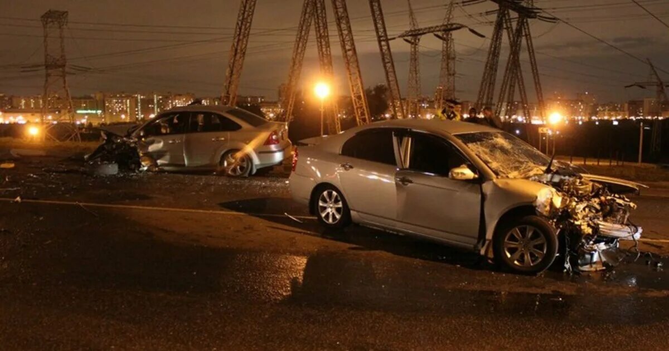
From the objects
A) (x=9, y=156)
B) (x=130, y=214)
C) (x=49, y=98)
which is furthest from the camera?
(x=49, y=98)

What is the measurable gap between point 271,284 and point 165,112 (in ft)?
29.3

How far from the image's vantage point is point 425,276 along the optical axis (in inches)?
240

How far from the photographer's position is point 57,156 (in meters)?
19.2

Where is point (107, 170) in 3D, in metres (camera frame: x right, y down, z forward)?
(-5.29, -0.11, 13.88)

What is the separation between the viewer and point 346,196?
7816 millimetres

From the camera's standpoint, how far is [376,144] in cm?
765

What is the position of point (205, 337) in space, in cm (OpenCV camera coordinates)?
(-96, 121, 443)

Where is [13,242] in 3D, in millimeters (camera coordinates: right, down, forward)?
(-3953, 819, 7305)

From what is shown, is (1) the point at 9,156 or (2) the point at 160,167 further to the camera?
(1) the point at 9,156

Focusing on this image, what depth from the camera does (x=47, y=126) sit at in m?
37.2

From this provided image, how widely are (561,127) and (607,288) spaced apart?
44.7 m

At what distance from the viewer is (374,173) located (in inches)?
293

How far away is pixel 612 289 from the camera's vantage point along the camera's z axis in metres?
5.75

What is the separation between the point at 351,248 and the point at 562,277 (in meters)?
2.39

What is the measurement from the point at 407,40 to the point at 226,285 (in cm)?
6288

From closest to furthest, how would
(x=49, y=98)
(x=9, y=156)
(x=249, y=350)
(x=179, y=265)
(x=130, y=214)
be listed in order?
(x=249, y=350)
(x=179, y=265)
(x=130, y=214)
(x=9, y=156)
(x=49, y=98)

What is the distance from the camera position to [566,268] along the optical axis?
6.27 meters

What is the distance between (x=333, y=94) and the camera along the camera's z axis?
52.9 meters

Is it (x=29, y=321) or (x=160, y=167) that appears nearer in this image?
(x=29, y=321)

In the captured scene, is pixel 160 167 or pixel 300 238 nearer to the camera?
pixel 300 238

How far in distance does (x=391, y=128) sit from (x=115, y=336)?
4327mm

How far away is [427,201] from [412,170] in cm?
48
